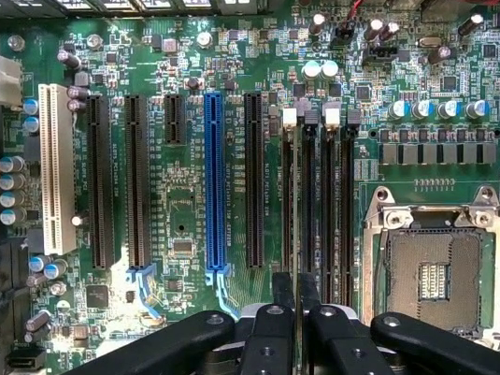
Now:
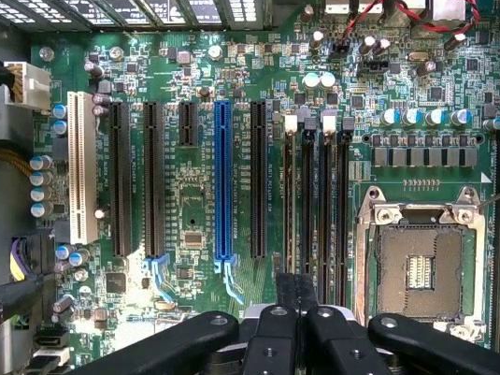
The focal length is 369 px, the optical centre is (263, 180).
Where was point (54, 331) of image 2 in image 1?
[29, 351]
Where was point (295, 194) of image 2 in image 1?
[296, 196]
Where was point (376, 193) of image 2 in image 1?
[384, 194]
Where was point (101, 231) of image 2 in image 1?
[80, 239]
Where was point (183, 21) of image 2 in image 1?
[168, 4]
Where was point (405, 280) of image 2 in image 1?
[417, 289]
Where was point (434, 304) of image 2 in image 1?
[449, 316]
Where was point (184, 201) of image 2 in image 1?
[172, 205]
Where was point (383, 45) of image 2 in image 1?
[391, 29]
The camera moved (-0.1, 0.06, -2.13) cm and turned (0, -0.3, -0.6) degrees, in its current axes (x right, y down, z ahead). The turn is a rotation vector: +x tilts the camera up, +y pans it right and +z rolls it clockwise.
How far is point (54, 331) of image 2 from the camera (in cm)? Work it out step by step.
Same point in image 1: (29, 351)
Lens distortion: small
Corrected for the turn = (29, 351) rotated by (0, 0.3, 0.6) degrees = (30, 348)
Shift in x = 30 − 54 = -24 px
Pixels from centre = 30 − 263 = -233 px
Depth = (focal length × move right − pixels from centre × move ahead) ÷ shift = (369 × (-0.1) − (-233) × (-2.13)) ÷ (-24) = (-36.9 − 496.29) ÷ (-24) = -533.19 ÷ (-24) = 22.2 cm
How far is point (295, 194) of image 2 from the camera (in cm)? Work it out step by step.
Same point in image 1: (296, 196)
Lens distortion: small
Corrected for the turn = (296, 196) rotated by (0, 0.3, 0.6) degrees = (298, 196)
Shift in x = 298 − 295 = 3 px, too small to triangulate
Depth by eye ≈ 21.5 cm
